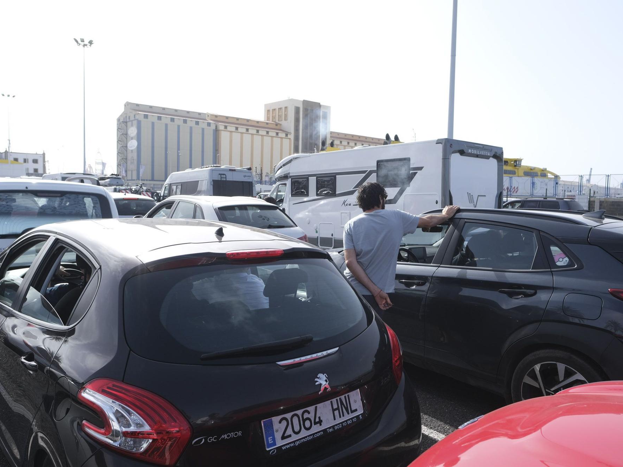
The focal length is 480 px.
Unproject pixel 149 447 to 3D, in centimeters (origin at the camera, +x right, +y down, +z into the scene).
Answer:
(-54, 71, 161)

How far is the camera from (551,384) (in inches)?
130

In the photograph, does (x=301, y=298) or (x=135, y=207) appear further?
(x=135, y=207)

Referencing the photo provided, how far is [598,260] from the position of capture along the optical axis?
3.24 m

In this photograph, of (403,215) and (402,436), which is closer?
(402,436)

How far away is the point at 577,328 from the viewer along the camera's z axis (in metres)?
3.13

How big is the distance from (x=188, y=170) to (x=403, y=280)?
49.6 ft

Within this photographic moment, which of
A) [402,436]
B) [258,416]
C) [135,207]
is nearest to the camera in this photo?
[258,416]

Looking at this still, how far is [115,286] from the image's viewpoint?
1972 millimetres

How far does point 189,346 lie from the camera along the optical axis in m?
1.83

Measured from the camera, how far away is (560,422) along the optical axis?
5.37 ft

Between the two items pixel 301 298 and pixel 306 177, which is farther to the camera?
pixel 306 177

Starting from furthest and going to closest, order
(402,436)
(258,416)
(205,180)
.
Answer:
(205,180)
(402,436)
(258,416)

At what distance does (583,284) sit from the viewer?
10.5ft

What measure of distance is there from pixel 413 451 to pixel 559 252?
1.97m

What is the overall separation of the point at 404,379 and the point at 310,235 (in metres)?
11.2

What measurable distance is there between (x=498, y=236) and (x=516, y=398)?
1.25m

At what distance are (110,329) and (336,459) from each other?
1.01 m

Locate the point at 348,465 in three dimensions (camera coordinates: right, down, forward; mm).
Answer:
(148, 927, 1935)

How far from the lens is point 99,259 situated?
2.17m

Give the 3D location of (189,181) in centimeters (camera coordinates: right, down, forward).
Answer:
(-438, -186, 1753)

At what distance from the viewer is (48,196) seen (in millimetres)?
5758

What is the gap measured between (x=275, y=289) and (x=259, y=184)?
5064 cm
